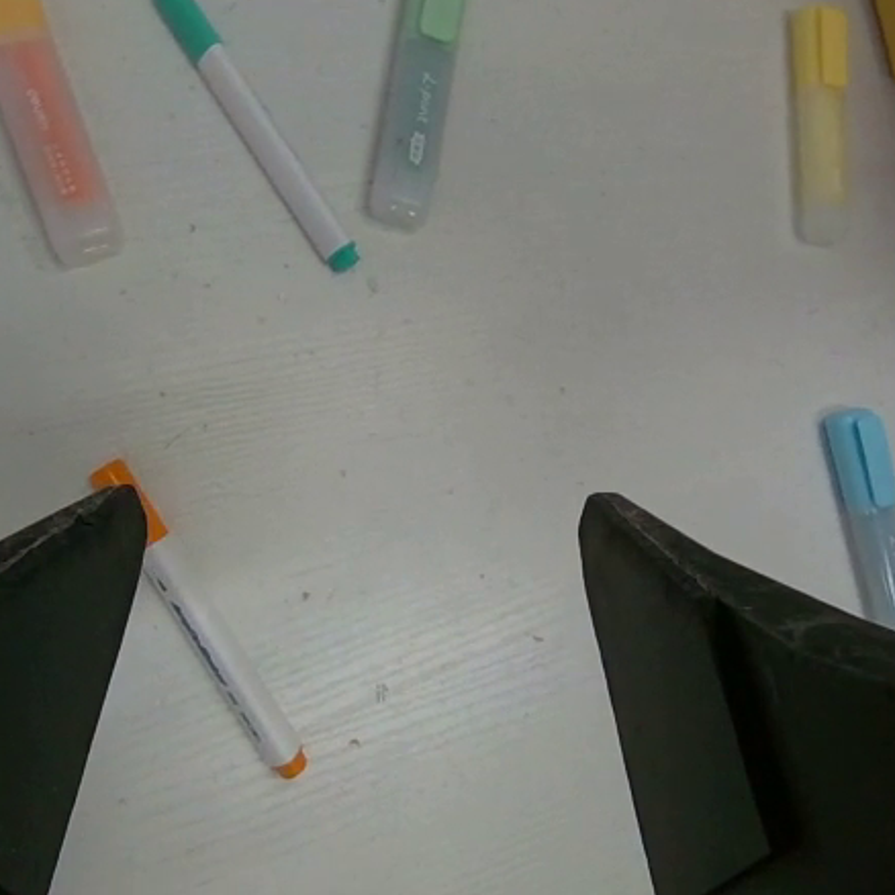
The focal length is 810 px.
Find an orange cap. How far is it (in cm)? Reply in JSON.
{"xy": [113, 466], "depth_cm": 26.4}
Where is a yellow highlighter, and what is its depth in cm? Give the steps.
Position in the image: (818, 27)
Opposite edges: (819, 7), (822, 244)
Size in the image = √((822 − 819)² + (244 − 7)²) = 237 px
Real size ≈ 11.4 cm
Depth = focal length × real size / size in the image = 810 × 11.4 / 237 = 39.0 cm
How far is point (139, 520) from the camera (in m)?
0.152
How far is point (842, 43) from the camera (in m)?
0.381
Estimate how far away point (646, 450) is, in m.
0.338
